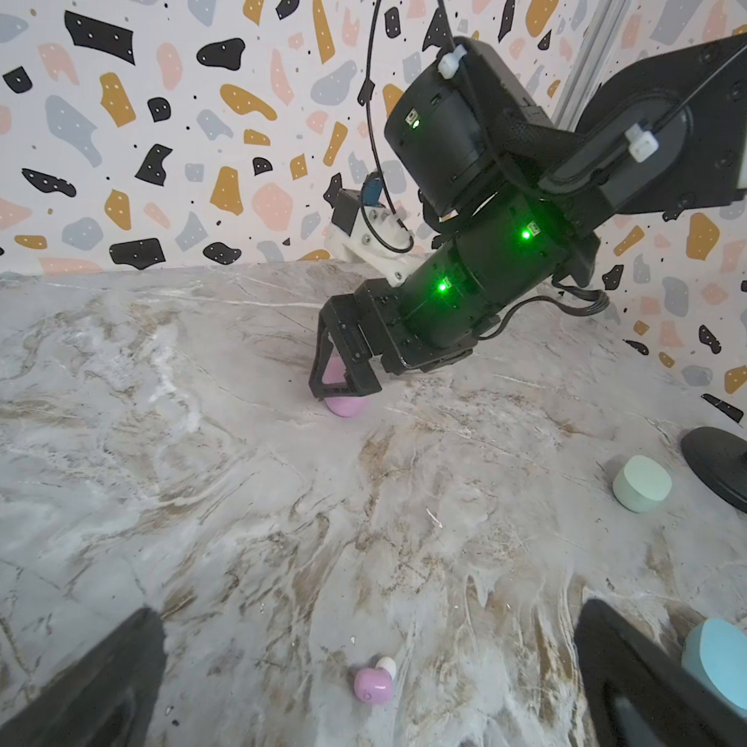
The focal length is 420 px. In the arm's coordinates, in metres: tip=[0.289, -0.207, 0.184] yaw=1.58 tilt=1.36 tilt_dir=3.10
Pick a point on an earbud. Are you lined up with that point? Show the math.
Earbud: at (375, 680)
Where the gripper would land if lowered straight down: below the image
Gap right in the image: about 0.042 m
Gap up in the image: about 0.046 m
Image right, in the arm's axes = (cos(yaw), sin(yaw)) = (cos(1.58), sin(1.58)) = (-0.009, 1.000)
Image up, in the arm's axes = (-sin(yaw), cos(yaw)) = (-1.000, -0.009)
Move = gap right * image right + gap up * image up = 0.042 * (-0.009, 1.000) + 0.046 * (-1.000, -0.009) = (-0.046, 0.042) m
Target = tip + move = (0.289, -0.207) + (-0.046, 0.042) = (0.243, -0.165) m
Length of the move = sqrt((-0.046)^2 + 0.042^2) = 0.062 m
Lined up (within 0.02 m)? 0.062 >= 0.02, so no
